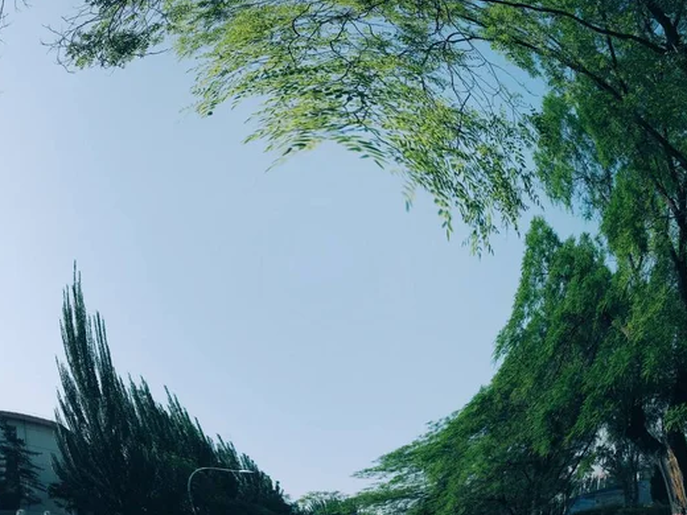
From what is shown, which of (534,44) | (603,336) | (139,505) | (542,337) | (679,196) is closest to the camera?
(534,44)

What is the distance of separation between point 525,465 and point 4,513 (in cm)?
2173

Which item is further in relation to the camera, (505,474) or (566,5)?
(505,474)

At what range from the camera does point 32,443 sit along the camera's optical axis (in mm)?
47953

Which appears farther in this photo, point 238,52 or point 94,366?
point 94,366

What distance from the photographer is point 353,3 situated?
801 centimetres

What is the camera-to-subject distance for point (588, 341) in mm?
17123

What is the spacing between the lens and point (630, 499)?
41.4 meters

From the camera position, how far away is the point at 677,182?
39.9ft

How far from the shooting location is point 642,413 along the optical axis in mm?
15063

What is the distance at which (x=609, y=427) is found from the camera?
15.5m

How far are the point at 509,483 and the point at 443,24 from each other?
1950cm

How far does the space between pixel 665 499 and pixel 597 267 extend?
3007 centimetres

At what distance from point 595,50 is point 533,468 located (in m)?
16.4

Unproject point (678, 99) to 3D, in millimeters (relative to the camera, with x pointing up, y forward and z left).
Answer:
(2166, 9217, -4591)

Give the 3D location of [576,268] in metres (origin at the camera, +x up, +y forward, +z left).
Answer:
(-0.31, 18.63, -6.49)

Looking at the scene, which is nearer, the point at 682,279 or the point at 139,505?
the point at 682,279

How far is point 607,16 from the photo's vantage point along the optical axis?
381 inches

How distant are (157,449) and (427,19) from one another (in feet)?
104

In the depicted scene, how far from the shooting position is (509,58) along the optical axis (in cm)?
983

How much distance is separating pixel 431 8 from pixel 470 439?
19197mm

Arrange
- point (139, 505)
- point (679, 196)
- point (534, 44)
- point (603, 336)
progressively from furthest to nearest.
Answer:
point (139, 505), point (603, 336), point (679, 196), point (534, 44)

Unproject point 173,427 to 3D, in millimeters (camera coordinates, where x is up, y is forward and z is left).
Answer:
(-11059, 42913, 11066)
